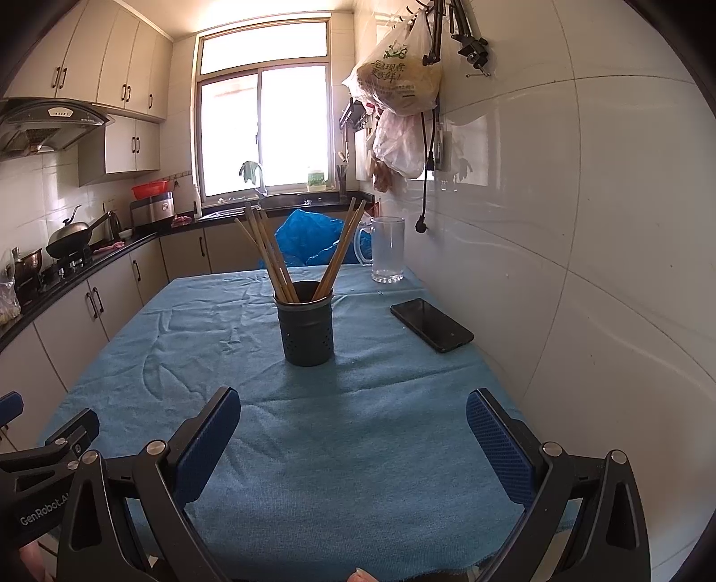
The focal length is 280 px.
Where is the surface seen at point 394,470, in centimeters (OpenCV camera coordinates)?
(4.0, 15.6, 23.3)

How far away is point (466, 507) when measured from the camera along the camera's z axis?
0.610 feet

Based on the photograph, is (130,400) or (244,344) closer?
(130,400)

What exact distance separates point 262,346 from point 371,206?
4.420 ft

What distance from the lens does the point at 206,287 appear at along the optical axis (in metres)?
0.65

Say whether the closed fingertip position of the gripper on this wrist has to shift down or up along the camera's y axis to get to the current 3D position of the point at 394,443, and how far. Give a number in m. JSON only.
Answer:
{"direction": "down", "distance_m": 0.103}

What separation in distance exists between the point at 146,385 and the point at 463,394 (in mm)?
454

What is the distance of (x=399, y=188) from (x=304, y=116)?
4.566 feet

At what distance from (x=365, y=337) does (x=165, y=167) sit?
234.4 centimetres

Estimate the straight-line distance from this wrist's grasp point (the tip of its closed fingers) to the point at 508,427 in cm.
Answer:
7.4

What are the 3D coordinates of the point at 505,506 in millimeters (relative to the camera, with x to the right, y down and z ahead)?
(142, 182, 176)

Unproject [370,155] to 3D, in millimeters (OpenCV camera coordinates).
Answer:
(77, -687, 1080)

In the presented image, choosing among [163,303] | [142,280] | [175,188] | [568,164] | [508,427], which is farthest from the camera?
[175,188]

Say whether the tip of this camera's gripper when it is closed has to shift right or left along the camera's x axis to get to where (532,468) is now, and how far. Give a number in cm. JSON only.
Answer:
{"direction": "right", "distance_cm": 5.1}

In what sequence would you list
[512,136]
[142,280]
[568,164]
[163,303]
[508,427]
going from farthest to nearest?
[142,280] → [163,303] → [512,136] → [568,164] → [508,427]

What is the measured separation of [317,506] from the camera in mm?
197

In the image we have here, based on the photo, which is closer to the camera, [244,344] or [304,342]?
[304,342]

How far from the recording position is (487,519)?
0.17 meters

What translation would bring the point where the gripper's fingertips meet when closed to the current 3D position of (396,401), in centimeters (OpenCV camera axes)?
(5.1, 7.4, 18.9)

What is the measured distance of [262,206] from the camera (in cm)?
166.3

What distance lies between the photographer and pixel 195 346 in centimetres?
41.6

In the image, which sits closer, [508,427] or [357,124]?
[508,427]

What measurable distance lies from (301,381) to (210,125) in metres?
2.38

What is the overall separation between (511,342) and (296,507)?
47.0 cm

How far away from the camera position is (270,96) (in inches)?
64.97

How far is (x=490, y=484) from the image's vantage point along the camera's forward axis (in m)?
0.20

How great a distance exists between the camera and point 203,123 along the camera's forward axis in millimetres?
1656
